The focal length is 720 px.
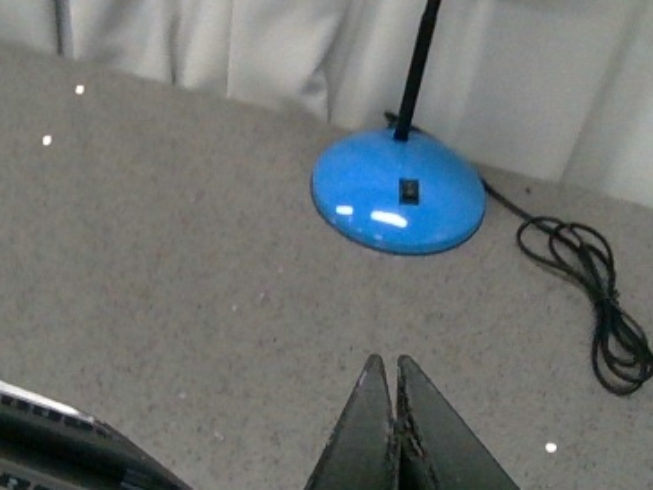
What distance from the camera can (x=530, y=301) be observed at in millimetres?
512

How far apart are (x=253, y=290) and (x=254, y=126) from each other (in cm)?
19.6

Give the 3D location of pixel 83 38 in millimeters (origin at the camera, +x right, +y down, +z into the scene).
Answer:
(-229, -195, 658)

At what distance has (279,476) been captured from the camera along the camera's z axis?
0.394m

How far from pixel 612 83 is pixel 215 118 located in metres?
0.336

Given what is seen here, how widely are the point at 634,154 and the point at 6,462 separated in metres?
0.514

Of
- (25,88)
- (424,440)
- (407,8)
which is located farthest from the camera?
(25,88)

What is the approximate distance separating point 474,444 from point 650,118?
0.561 meters

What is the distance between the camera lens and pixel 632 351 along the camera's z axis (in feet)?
1.568

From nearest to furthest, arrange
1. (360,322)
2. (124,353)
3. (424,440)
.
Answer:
(424,440), (124,353), (360,322)

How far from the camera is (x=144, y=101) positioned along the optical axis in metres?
0.643

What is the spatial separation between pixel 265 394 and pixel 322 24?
308 mm

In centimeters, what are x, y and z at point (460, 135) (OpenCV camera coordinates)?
(11.5, -9.5, 61.3)

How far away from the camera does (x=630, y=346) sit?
47.9 cm

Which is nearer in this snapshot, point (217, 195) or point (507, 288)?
point (507, 288)

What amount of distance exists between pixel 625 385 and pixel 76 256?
378 millimetres

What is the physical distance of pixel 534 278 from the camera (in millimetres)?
530

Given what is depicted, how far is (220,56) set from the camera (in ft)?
2.114

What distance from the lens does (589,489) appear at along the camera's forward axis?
0.410 meters

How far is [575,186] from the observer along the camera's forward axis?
61.7 centimetres

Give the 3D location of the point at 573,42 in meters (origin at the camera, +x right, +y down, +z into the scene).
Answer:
(0.188, -0.155, 0.539)

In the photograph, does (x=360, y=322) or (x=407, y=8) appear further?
(x=407, y=8)
